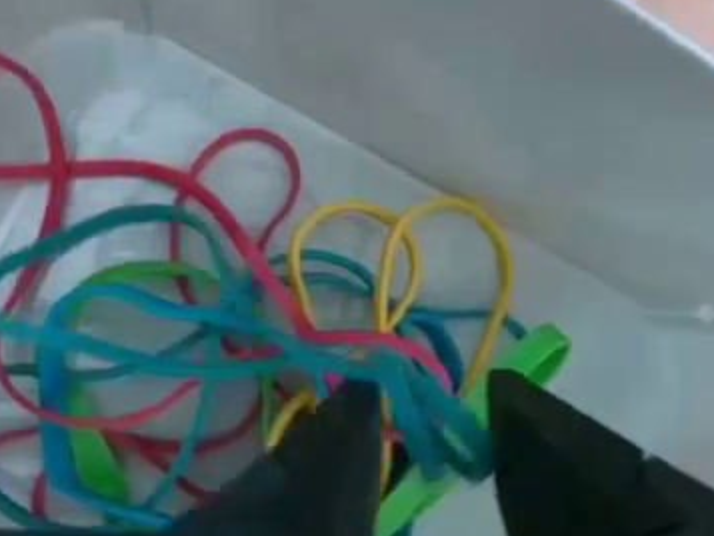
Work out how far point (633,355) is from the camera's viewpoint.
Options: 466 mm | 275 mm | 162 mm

162 mm

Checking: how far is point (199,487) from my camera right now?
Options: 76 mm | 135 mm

135 mm

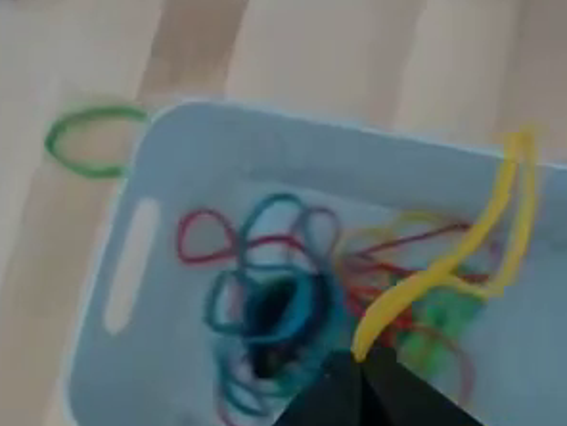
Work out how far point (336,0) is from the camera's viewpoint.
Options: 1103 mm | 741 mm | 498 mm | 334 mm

334 mm

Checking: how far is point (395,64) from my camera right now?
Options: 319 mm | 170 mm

319 mm

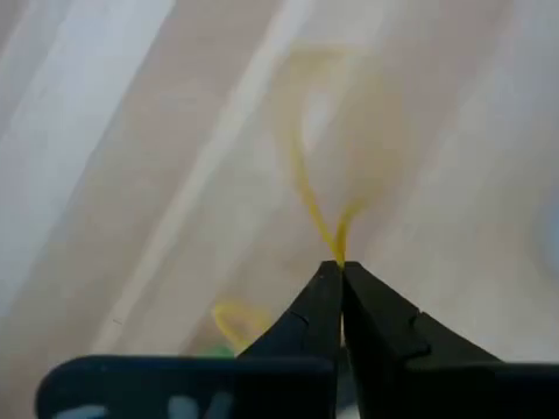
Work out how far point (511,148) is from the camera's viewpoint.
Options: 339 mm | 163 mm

163 mm

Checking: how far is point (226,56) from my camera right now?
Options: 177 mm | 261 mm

177 mm

